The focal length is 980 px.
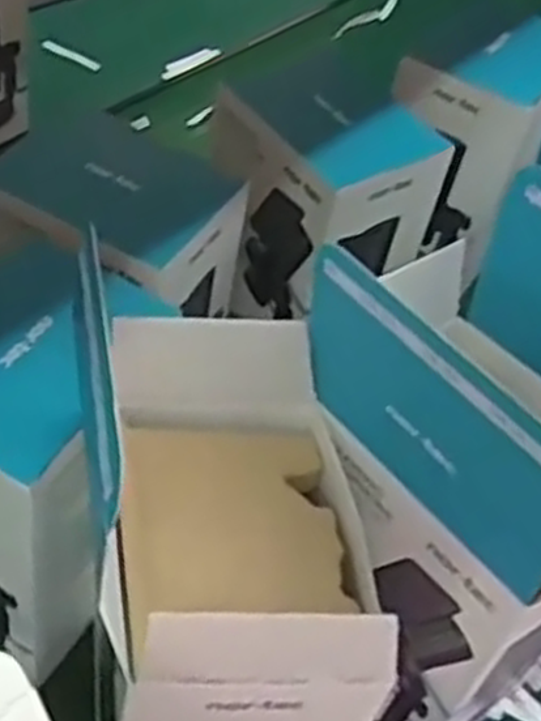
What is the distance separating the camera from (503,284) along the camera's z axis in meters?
0.543

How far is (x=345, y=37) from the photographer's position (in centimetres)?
123.7

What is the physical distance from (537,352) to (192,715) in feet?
0.868

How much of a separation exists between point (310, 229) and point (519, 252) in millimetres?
220

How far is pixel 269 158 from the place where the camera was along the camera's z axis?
2.404 feet

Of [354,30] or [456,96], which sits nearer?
[456,96]

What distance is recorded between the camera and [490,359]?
0.586 meters

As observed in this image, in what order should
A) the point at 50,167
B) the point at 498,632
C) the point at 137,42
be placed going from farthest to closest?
the point at 137,42, the point at 50,167, the point at 498,632

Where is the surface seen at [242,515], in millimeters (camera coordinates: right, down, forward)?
(-15, 77, 506)

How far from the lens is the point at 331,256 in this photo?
1.395 feet

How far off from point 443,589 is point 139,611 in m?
0.161

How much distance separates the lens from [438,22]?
1.229 metres

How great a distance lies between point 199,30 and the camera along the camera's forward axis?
1.135 meters

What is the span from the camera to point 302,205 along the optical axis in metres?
0.707

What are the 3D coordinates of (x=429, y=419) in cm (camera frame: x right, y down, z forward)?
(6.8, 2.5, 44.3)

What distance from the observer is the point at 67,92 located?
112.6cm

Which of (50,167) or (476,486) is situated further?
(50,167)

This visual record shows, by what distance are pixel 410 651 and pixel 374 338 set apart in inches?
8.53

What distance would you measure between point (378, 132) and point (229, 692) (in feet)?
1.421

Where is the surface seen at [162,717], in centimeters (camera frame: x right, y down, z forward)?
(-4.8, 15.5, 44.7)

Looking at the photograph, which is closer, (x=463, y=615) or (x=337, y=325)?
(x=337, y=325)

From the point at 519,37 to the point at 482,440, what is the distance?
59.9 centimetres

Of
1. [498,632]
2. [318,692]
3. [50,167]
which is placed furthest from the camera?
[50,167]
